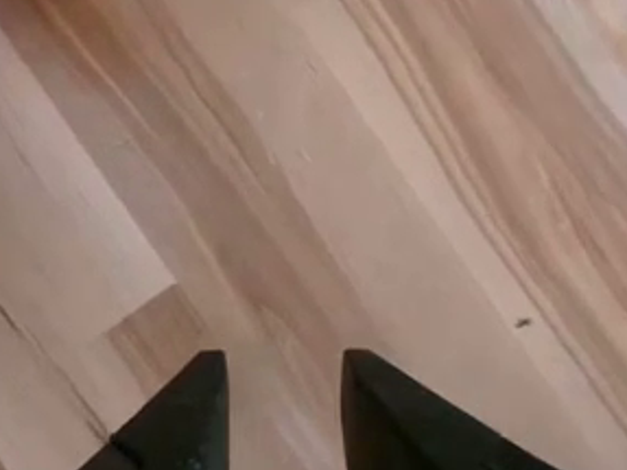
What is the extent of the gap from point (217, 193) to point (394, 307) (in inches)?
2.96

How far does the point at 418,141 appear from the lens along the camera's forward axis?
0.863 feet

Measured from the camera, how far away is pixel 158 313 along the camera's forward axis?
9.72 inches

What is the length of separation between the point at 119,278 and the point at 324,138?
0.089 m

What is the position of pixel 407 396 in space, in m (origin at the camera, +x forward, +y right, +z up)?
(0.089, 0.011, -0.020)

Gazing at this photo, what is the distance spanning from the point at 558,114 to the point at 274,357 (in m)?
0.135

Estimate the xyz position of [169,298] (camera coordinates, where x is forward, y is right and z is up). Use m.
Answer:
(0.248, -0.052, -0.023)

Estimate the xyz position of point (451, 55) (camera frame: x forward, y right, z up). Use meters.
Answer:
(0.266, 0.048, 0.064)

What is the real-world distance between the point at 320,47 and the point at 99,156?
88 millimetres

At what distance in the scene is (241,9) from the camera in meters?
0.257

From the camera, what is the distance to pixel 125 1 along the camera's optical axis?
0.251 m

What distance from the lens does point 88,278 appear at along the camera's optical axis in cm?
24.4

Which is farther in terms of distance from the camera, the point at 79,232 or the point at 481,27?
the point at 481,27

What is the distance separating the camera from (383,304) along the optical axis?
0.847 ft

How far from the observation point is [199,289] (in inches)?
9.82

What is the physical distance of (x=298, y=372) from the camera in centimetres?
25.3

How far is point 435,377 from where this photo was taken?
26.0 cm

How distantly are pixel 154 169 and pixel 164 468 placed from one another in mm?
193

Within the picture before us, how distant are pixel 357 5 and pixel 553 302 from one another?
0.128 metres
